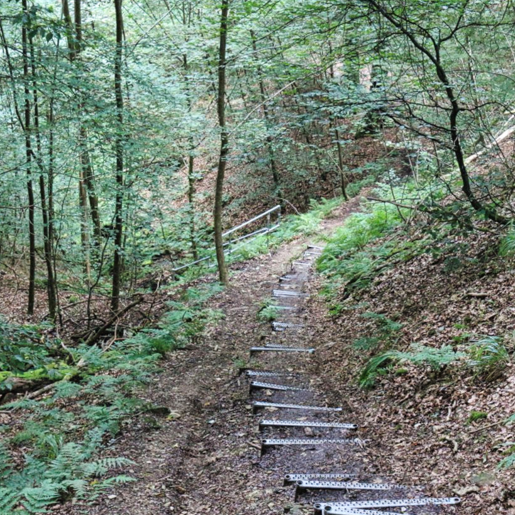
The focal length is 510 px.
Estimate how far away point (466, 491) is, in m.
4.191
